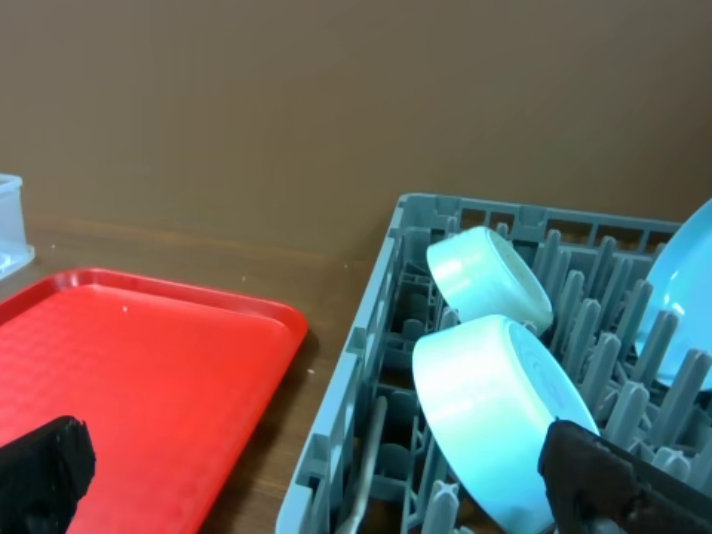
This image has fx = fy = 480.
What's the range from the camera to the surface at (660,73) in centimetres?
Answer:
The estimated depth of the surface at (660,73) from the camera is 50.5 cm.
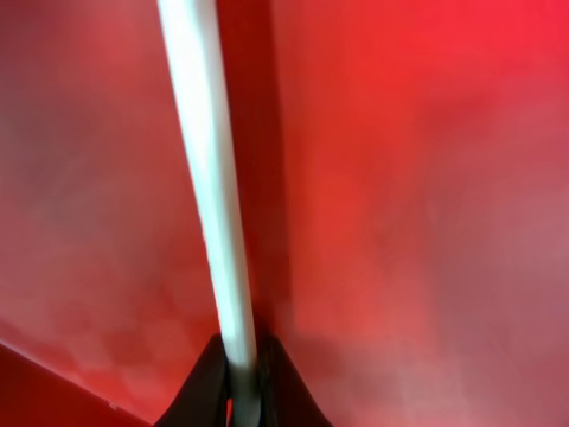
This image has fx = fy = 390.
What's the range from the camera to the surface at (68,56) in centimetres?
Answer:
The estimated depth of the surface at (68,56) from the camera is 7.6 cm.
